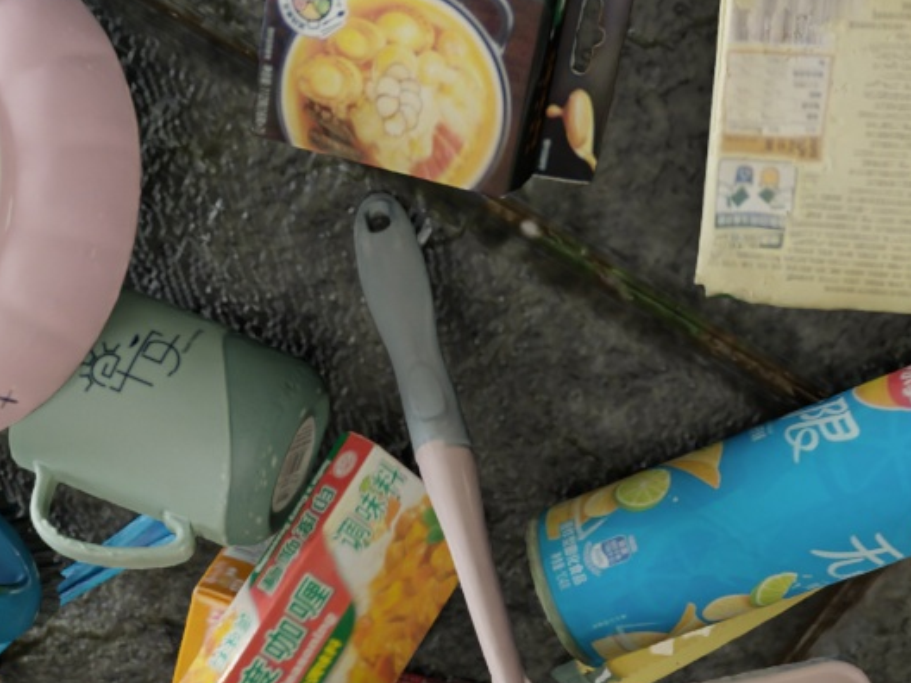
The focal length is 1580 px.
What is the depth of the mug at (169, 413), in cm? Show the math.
Edges: (8, 429), (327, 429)
Actual span ≈ 12.7 cm
Apparent span = 327 − 8 = 319 px
Depth = focal length × actual span / apparent span = 1580 × 12.7 / 319 = 62.9 cm
